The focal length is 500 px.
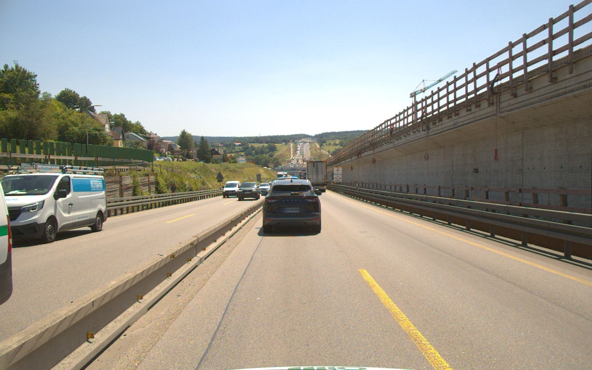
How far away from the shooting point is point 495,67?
63.7 ft

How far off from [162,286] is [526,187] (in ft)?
44.2

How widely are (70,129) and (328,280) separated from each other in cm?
7546

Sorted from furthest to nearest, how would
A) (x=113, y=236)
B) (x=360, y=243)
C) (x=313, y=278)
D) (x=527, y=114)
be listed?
(x=527, y=114) → (x=113, y=236) → (x=360, y=243) → (x=313, y=278)

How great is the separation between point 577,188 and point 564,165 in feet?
12.1

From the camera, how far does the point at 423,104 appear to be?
98.5 feet

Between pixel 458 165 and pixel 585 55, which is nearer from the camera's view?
pixel 585 55

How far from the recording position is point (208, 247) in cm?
1089

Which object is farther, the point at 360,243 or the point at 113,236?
the point at 113,236

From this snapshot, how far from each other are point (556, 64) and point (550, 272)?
29.6ft

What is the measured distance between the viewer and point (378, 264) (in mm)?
9409

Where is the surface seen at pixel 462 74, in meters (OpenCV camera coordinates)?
(7.55, -4.78, 23.27)

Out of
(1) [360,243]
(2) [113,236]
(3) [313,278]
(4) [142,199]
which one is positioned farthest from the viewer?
(4) [142,199]

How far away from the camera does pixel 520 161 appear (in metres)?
20.0

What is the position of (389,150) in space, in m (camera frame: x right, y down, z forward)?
(7.48, -2.54, 41.93)

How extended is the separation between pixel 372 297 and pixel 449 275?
220 centimetres

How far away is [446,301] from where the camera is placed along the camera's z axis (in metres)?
6.48

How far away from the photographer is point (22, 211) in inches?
217

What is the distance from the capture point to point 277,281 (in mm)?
7801

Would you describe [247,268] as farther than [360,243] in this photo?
No

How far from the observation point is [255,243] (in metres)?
12.8

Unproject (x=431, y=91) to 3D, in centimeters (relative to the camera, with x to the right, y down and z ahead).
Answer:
(732, -482, 2785)

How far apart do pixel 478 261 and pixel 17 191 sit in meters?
7.97
